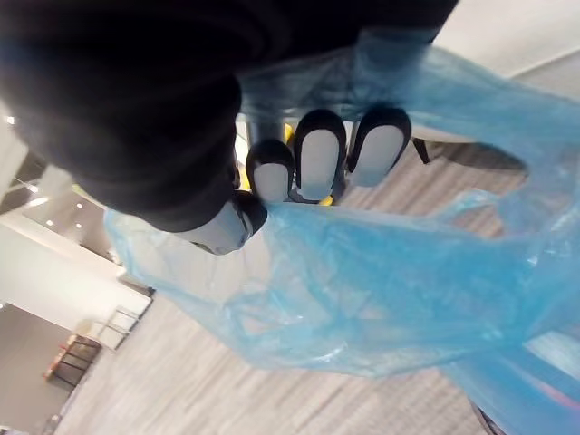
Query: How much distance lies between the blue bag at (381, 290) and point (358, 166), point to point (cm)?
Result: 7.1cm
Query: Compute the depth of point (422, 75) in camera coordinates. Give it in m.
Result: 0.088m
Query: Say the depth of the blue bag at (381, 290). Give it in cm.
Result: 14.0cm
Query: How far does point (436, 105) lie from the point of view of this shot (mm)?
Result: 107mm
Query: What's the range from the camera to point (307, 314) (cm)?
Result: 13.6cm
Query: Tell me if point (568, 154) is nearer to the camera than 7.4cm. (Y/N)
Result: N
